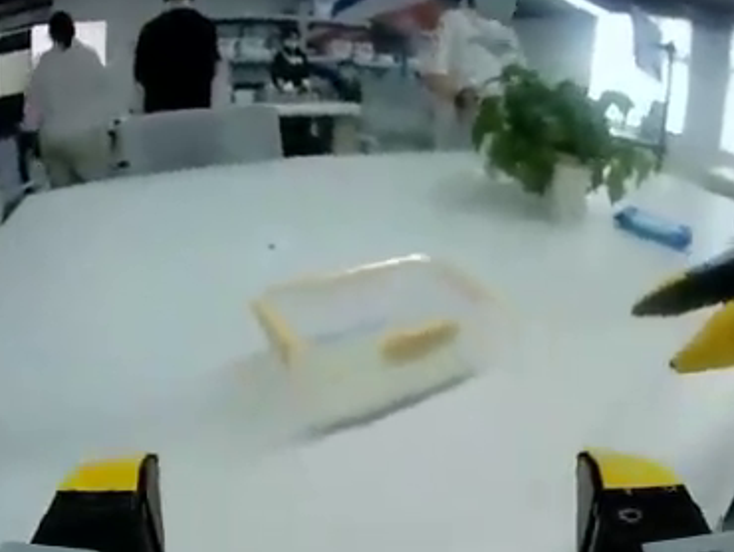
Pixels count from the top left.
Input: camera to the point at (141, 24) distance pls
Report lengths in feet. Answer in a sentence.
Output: The camera depth at the point at (141, 24) is 10.8 feet.
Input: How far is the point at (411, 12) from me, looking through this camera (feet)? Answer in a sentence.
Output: Seen from the camera, the point at (411, 12) lies at a depth of 15.8 feet.
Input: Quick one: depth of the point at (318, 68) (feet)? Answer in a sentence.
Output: Relative to the camera, the point at (318, 68) sits at a depth of 14.9 feet.
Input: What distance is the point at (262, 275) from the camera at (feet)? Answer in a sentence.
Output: The image puts the point at (262, 275) at a depth of 1.7 feet.
